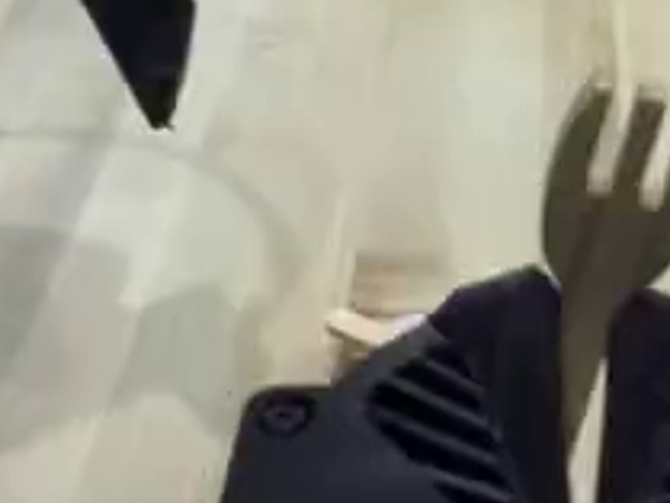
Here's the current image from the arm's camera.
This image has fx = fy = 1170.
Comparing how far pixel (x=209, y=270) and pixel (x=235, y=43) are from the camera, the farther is pixel (x=235, y=43).
